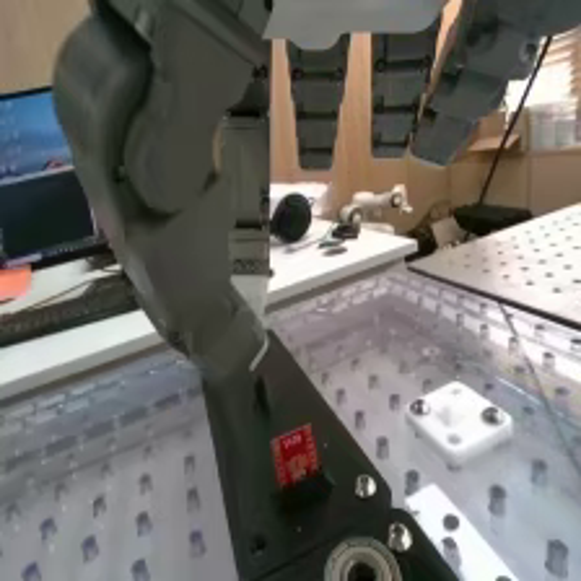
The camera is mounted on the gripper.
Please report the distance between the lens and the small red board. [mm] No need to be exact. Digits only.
163
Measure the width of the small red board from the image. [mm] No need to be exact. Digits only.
19
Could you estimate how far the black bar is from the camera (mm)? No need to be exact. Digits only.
156
